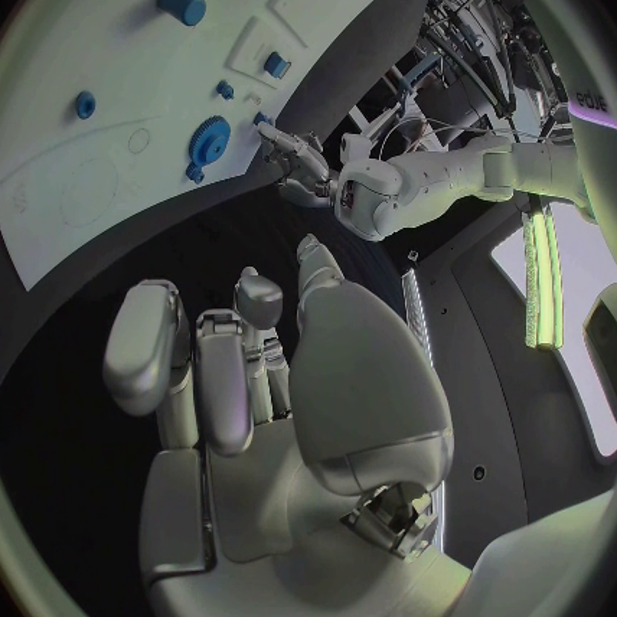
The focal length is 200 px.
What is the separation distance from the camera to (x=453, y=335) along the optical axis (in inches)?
62.46

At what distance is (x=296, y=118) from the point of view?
1.121 ft

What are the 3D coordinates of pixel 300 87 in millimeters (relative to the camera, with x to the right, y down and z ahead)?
(-12, -307, 252)

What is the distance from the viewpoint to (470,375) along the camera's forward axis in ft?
4.11

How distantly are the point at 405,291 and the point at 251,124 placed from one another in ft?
9.40

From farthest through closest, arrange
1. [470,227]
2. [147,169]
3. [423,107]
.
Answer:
[470,227] > [423,107] > [147,169]

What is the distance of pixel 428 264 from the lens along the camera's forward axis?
247.6 cm

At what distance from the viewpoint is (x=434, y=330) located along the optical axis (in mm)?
1800

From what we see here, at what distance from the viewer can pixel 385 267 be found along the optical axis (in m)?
2.53

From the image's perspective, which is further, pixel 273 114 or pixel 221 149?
pixel 273 114

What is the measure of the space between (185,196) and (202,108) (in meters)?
0.14

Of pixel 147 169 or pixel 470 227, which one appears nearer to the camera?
pixel 147 169

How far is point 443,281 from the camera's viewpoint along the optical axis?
6.810 ft

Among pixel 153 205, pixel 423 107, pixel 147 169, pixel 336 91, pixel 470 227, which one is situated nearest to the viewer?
pixel 147 169

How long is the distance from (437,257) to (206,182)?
116.64 inches

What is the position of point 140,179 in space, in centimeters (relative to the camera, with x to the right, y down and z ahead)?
(-18.4, -11.3, 14.6)

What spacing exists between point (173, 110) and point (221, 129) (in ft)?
0.24

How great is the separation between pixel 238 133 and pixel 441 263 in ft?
9.25

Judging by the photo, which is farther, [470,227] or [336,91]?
[470,227]

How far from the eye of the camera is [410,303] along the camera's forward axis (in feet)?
7.79

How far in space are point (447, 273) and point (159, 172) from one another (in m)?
2.74

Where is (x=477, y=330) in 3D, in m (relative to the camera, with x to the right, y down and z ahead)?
(1.555, 0.171, 1.388)

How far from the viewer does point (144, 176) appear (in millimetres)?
149
